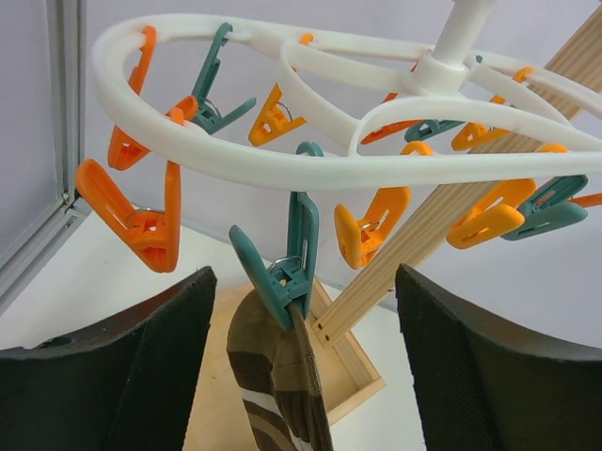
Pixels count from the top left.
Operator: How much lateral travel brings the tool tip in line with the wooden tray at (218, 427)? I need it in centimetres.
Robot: Best guess: 11.2 cm to the left.
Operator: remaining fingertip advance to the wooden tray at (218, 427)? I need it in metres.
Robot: It's 0.021 m.
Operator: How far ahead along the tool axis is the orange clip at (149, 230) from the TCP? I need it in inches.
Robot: About 0.9 in, forward only.
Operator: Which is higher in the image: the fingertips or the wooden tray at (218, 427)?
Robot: The fingertips are higher in the image.
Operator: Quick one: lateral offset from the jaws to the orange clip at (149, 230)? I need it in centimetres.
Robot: About 6.9 cm to the left, I think.
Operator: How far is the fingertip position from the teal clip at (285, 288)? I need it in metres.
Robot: roughly 0.009 m
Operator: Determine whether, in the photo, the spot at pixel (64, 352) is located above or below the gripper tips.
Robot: The spot at pixel (64, 352) appears below the gripper tips in the photo.
